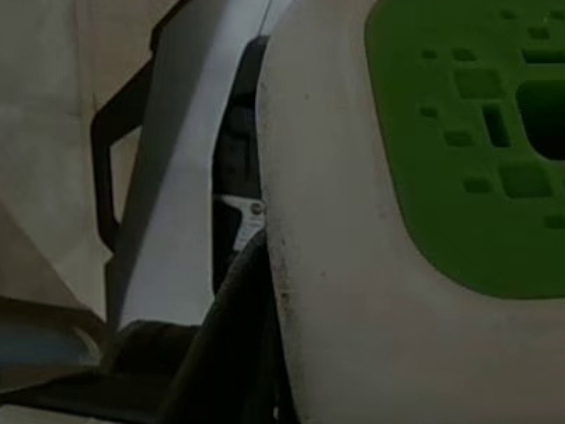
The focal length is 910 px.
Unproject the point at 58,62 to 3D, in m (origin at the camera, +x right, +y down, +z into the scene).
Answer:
(-0.264, -0.175, 1.163)

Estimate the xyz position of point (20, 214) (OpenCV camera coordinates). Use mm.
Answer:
(-338, 7, 1260)

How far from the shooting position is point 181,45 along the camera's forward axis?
33.95 inches

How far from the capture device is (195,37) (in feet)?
2.793

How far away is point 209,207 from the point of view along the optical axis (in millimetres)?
924

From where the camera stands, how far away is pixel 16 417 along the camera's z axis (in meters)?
0.437

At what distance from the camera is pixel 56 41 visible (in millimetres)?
1153

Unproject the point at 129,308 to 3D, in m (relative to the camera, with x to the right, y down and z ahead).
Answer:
(-0.159, 0.104, 0.990)

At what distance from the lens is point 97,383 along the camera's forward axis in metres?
0.463

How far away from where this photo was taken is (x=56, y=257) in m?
1.267

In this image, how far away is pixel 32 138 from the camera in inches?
47.71

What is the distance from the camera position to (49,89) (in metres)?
1.179
